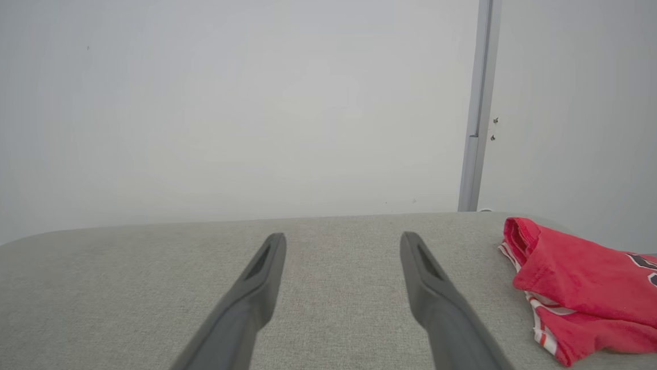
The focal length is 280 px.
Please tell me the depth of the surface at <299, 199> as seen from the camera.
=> Relative to the camera, the surface at <299, 199> sits at a depth of 0.663 metres.
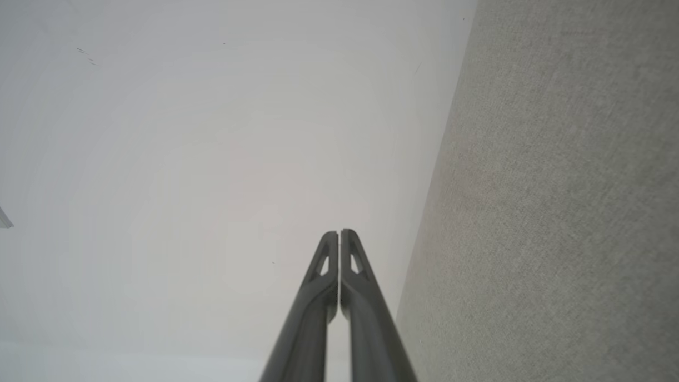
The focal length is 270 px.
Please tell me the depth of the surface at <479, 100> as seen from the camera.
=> Relative to the camera, the surface at <479, 100> sits at a depth of 0.271 metres.
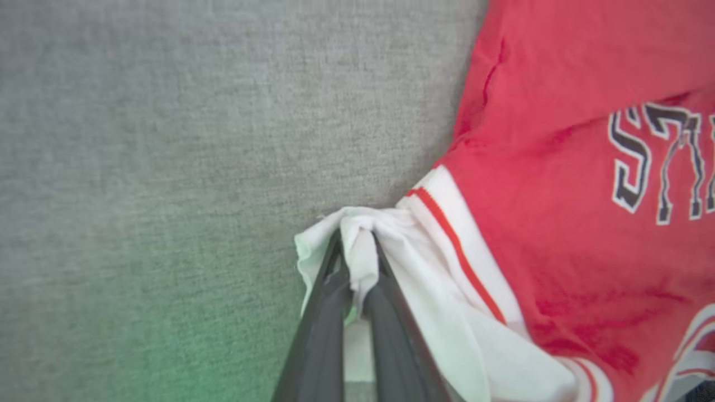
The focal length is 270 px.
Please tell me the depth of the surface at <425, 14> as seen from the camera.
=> Relative to the camera, the surface at <425, 14> sits at a depth of 0.099 metres.
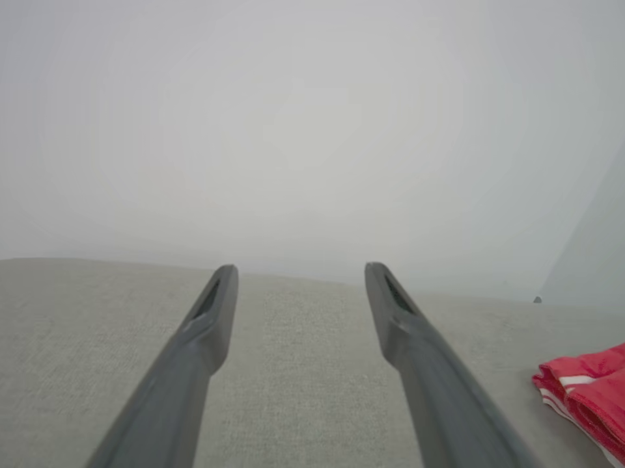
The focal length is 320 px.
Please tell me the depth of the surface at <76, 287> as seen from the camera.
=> Relative to the camera, the surface at <76, 287> sits at a depth of 0.342 metres.
